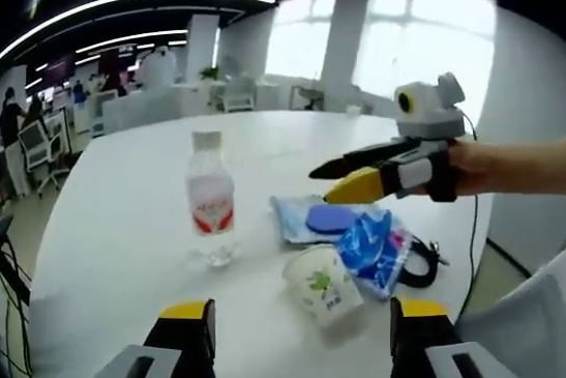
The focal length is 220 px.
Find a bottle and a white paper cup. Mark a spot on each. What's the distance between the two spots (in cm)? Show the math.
Bottle: pixel (210, 185), depth: about 21.1 cm
White paper cup: pixel (321, 284), depth: about 21.4 cm
Offset across the image: about 15.0 cm
Depth offset = 21.4 - 21.1 = 0.3 cm
Straight-line distance = sqrt(offset across the image^2 + depth offset^2) = sqrt(15.0^2 + 0.3^2) = 15.0 cm
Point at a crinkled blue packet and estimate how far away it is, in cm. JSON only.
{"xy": [374, 248], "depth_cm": 30.5}
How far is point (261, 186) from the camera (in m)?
0.465
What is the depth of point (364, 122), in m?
1.348
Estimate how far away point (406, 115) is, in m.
0.206
